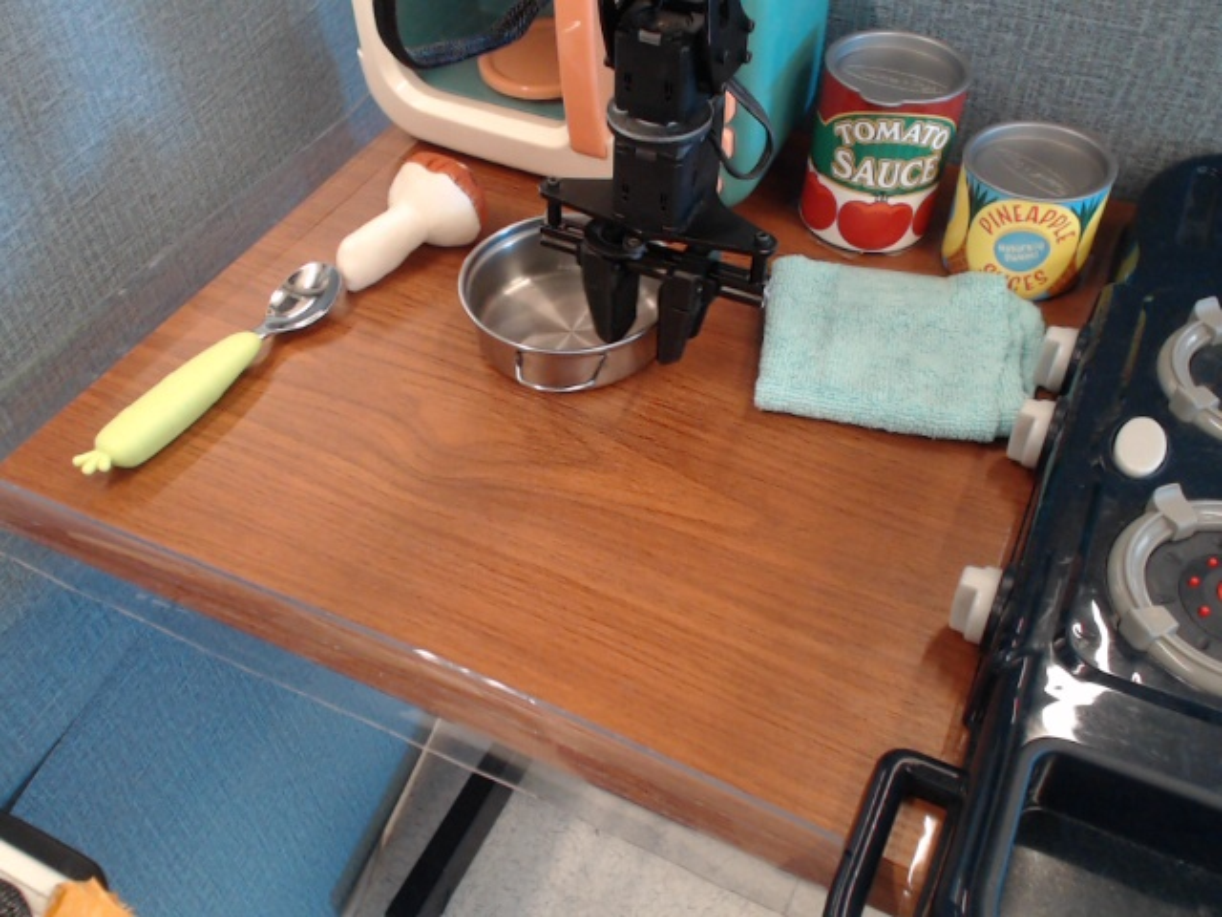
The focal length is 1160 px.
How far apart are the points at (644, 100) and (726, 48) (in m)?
0.034
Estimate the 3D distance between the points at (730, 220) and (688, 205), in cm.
1.9
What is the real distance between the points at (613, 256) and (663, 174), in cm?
4.9
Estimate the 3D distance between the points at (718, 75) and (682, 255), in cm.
8.2
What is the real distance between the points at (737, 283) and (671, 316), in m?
0.032
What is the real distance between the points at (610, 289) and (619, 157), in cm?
6.2
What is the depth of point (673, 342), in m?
0.495
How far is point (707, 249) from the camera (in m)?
0.472
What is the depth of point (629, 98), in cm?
42.9
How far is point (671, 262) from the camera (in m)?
0.478
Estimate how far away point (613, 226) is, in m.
0.483
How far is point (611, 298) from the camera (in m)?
0.497
